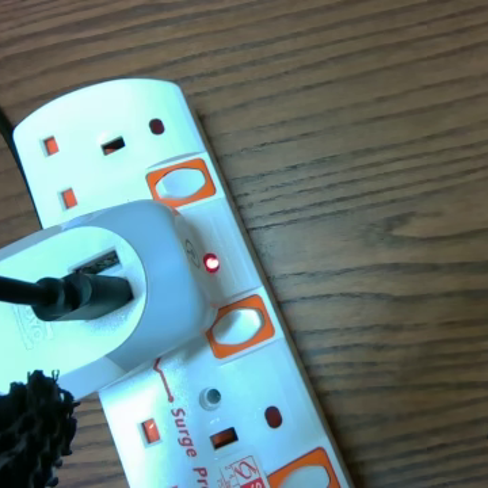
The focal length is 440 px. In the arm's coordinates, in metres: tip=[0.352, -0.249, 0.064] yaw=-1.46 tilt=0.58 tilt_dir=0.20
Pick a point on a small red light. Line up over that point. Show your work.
Small red light: pixel (213, 262)
Where the gripper would land: (302, 370)
Gap right in the image: about -0.030 m
Gap up in the image: about 0.036 m
Image right, in the arm's axes = (cos(yaw), sin(yaw)) = (cos(-1.46), sin(-1.46)) = (0.111, -0.994)
Image up, in the arm's axes = (-sin(yaw), cos(yaw)) = (0.994, 0.111)
Move = gap right * image right + gap up * image up = -0.030 * (0.111, -0.994) + 0.036 * (0.994, 0.111) = (0.032, 0.034) m
Goal = tip + move = (0.352, -0.249) + (0.032, 0.034) = (0.384, -0.215) m
Length of the move = sqrt(0.032^2 + 0.034^2) = 0.047 m
Lined up to begin with (within 0.02 m)? 0.047 >= 0.02, so no
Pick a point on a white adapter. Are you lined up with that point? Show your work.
White adapter: pixel (94, 350)
Where the gripper would land: (302, 370)
Gap right in the image: about -0.052 m
Gap up in the image: about 0.009 m
Image right, in the arm's axes = (cos(yaw), sin(yaw)) = (cos(-1.46), sin(-1.46)) = (0.111, -0.994)
Image up, in the arm's axes = (-sin(yaw), cos(yaw)) = (0.994, 0.111)
Move = gap right * image right + gap up * image up = -0.052 * (0.111, -0.994) + 0.009 * (0.994, 0.111) = (0.003, 0.053) m
Goal = tip + move = (0.352, -0.249) + (0.003, 0.053) = (0.355, -0.196) m
Length of the move = sqrt(0.003^2 + 0.053^2) = 0.053 m
Lined up (within 0.02 m)? 0.053 >= 0.02, so no
